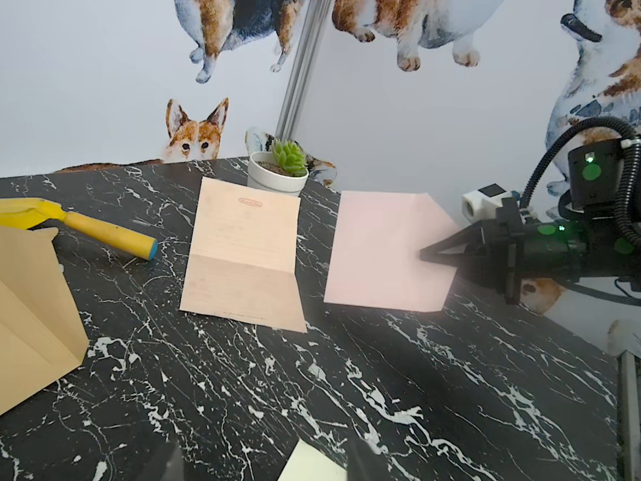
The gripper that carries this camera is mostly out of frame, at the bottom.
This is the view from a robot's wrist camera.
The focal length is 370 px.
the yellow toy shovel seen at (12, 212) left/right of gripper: left
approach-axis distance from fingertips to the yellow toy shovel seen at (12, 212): 30.1 cm
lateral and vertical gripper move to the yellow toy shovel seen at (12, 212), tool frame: 26.7 cm left / 5.3 cm down
